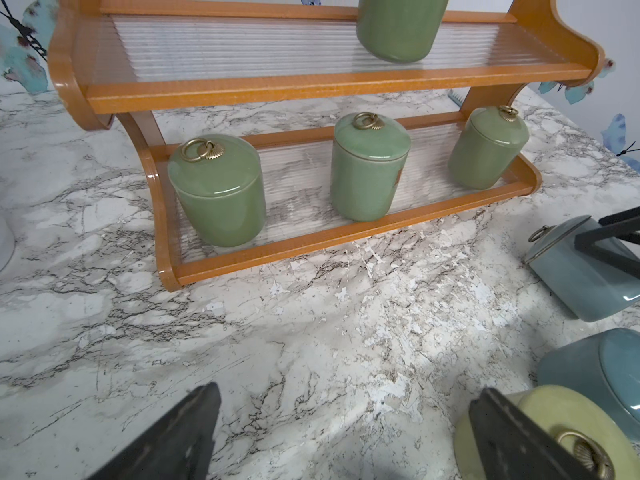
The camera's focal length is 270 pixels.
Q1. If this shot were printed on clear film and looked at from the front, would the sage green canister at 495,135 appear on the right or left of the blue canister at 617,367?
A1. Left.

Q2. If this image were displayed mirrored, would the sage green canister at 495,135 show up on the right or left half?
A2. Left.

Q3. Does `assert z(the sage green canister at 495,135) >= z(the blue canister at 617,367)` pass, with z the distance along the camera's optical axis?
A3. Yes.

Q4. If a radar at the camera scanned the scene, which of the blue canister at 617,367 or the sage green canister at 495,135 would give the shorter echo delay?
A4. The blue canister.

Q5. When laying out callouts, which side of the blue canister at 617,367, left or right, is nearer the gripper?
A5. Left.

